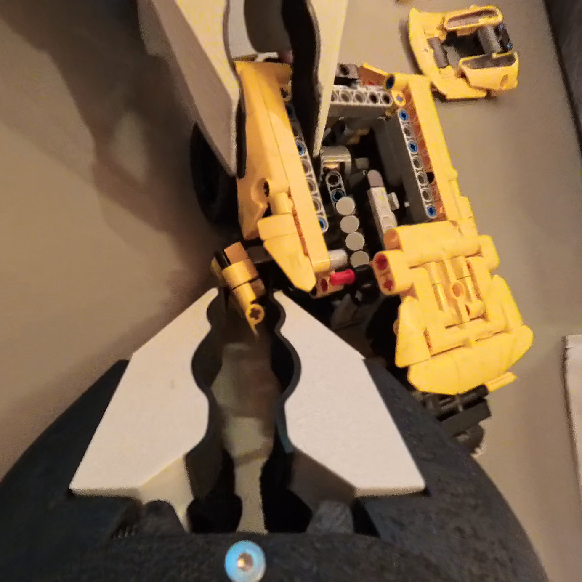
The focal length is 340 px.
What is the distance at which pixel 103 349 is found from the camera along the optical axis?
5.22 inches

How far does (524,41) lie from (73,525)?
485 mm

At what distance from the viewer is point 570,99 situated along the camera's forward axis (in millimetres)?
384

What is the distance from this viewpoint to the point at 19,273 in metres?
0.126

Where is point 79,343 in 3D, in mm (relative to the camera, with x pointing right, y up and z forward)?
(-89, -22, 129)

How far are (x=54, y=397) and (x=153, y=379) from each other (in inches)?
2.80

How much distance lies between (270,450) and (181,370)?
3.55 inches

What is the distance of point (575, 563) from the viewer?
0.753 ft

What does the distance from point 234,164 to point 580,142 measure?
1.273 feet

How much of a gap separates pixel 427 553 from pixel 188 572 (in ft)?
0.123

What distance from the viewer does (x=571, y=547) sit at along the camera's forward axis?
9.11 inches

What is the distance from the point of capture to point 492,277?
0.494 feet

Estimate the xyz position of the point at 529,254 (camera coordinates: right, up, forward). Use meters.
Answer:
(0.180, 0.024, 0.293)

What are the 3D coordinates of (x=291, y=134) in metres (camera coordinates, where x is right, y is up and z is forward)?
(-0.002, 0.059, 0.141)

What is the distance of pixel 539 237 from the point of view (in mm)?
305

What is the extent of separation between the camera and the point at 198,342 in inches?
3.83

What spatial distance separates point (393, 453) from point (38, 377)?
0.130m

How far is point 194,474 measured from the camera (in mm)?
64
